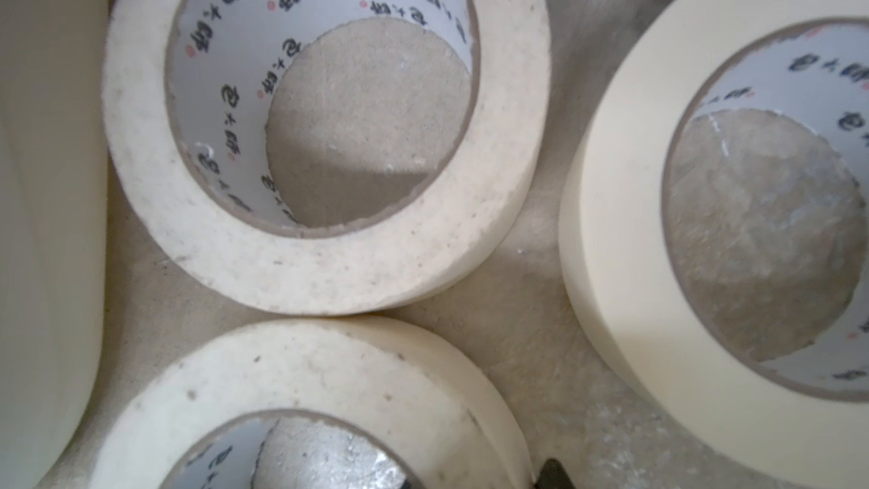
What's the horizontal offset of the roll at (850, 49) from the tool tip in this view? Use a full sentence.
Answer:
The left/right displacement of the roll at (850, 49) relative to the tool tip is 9.2 centimetres to the right.
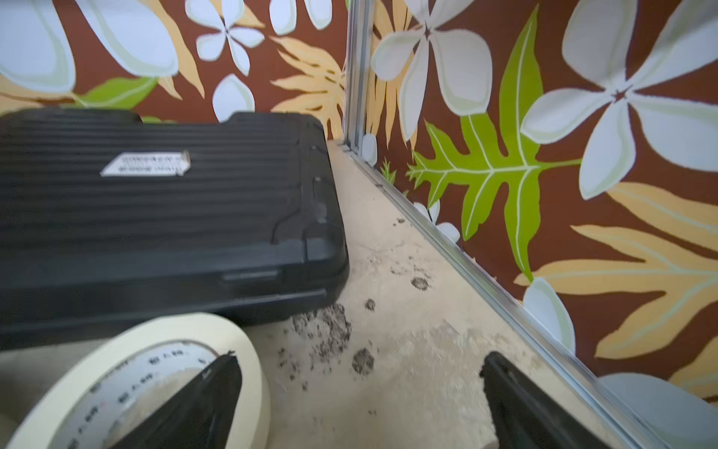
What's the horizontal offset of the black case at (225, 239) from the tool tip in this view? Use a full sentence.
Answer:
The left/right displacement of the black case at (225, 239) relative to the tool tip is 9.1 centimetres to the left.
